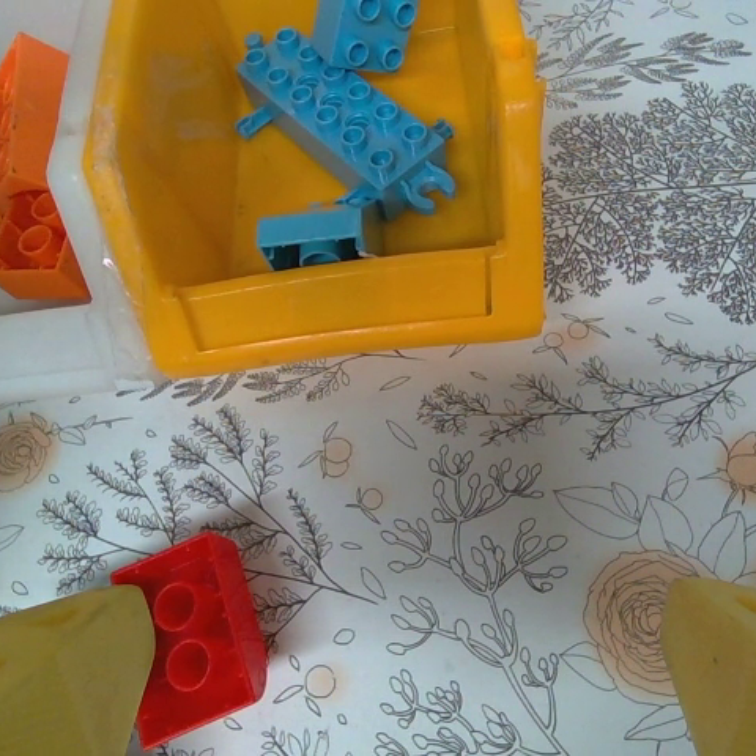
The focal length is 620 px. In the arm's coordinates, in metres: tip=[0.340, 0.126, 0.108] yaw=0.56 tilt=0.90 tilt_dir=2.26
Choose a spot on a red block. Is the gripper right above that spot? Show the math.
Red block: at (208, 673)
Going straight down, the gripper lands at: (458, 639)
Gap right in the picture: about -0.065 m
Gap up in the picture: about -0.008 m
Picture right, in the arm's axes = (cos(yaw), sin(yaw)) = (cos(0.56), sin(0.56)) = (0.847, 0.531)
Picture up, in the arm's axes = (-sin(yaw), cos(yaw)) = (-0.531, 0.847)
Move = gap right * picture right + gap up * picture up = -0.065 * (0.847, 0.531) + (-0.008) * (-0.531, 0.847) = (-0.051, -0.041) m
Goal = tip + move = (0.340, 0.126) + (-0.051, -0.041) = (0.289, 0.085) m
Distance to move = sqrt((-0.051)^2 + (-0.041)^2) = 0.065 m
Lined up (within 0.02 m)? 0.065 >= 0.02, so no
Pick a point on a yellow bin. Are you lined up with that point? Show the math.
Yellow bin: at (183, 189)
Going straight down, the gripper lands at: (458, 639)
Gap right in the picture: about -0.079 m
Gap up in the picture: about 0.136 m
Picture right, in the arm's axes = (cos(yaw), sin(yaw)) = (cos(0.56), sin(0.56)) = (0.847, 0.531)
Picture up, in the arm's axes = (-sin(yaw), cos(yaw)) = (-0.531, 0.847)
Move = gap right * picture right + gap up * picture up = -0.079 * (0.847, 0.531) + 0.136 * (-0.531, 0.847) = (-0.139, 0.073) m
Goal = tip + move = (0.340, 0.126) + (-0.139, 0.073) = (0.201, 0.199) m
Distance to move = sqrt((-0.139)^2 + 0.073^2) = 0.157 m
Lined up (within 0.02 m)? 0.157 >= 0.02, so no
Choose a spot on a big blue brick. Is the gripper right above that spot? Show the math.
Big blue brick: at (366, 140)
Going straight down, the gripper lands at: (458, 639)
Gap right in the picture: about -0.022 m
Gap up in the picture: about 0.168 m
Picture right, in the arm's axes = (cos(yaw), sin(yaw)) = (cos(0.56), sin(0.56)) = (0.847, 0.531)
Picture up, in the arm's axes = (-sin(yaw), cos(yaw)) = (-0.531, 0.847)
Move = gap right * picture right + gap up * picture up = -0.022 * (0.847, 0.531) + 0.168 * (-0.531, 0.847) = (-0.108, 0.131) m
Goal = tip + move = (0.340, 0.126) + (-0.108, 0.131) = (0.232, 0.257) m
Distance to move = sqrt((-0.108)^2 + 0.131^2) = 0.170 m
Lined up (within 0.02 m)? 0.170 >= 0.02, so no
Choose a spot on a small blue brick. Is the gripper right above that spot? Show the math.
Small blue brick: at (361, 35)
Going straight down, the gripper lands at: (458, 639)
Gap right in the picture: about -0.021 m
Gap up in the picture: about 0.206 m
Picture right, in the arm's axes = (cos(yaw), sin(yaw)) = (cos(0.56), sin(0.56)) = (0.847, 0.531)
Picture up, in the arm's axes = (-sin(yaw), cos(yaw)) = (-0.531, 0.847)
Move = gap right * picture right + gap up * picture up = -0.021 * (0.847, 0.531) + 0.206 * (-0.531, 0.847) = (-0.127, 0.163) m
Goal = tip + move = (0.340, 0.126) + (-0.127, 0.163) = (0.213, 0.289) m
Distance to move = sqrt((-0.127)^2 + 0.163^2) = 0.207 m
Lined up (within 0.02 m)? 0.207 >= 0.02, so no
